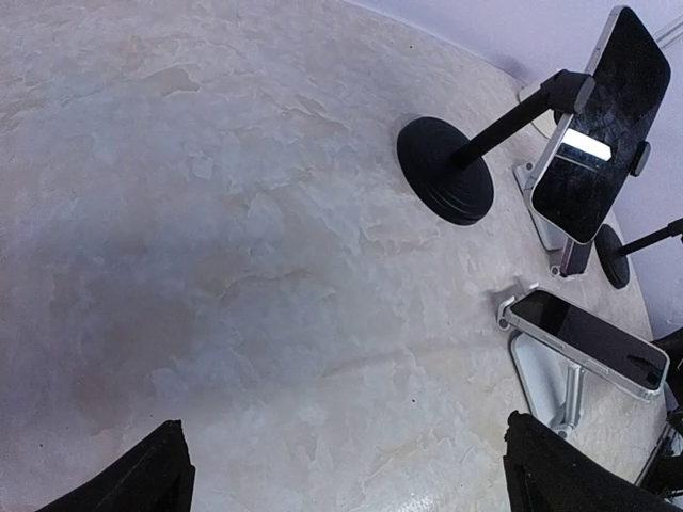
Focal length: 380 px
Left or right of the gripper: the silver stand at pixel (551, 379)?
right
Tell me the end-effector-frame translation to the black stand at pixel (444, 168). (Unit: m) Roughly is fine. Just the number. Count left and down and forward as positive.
(-0.09, -0.02, 0.26)
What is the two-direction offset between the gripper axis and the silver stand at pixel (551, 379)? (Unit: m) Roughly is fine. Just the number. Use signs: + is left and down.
(-0.21, 0.16)
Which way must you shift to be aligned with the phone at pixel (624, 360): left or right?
right
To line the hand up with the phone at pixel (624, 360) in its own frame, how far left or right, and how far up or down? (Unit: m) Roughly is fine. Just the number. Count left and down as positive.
(-0.22, 0.08)
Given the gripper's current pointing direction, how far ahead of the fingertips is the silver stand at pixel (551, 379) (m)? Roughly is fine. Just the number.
0.17
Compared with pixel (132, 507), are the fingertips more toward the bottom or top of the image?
top
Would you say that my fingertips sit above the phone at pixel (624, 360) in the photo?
no
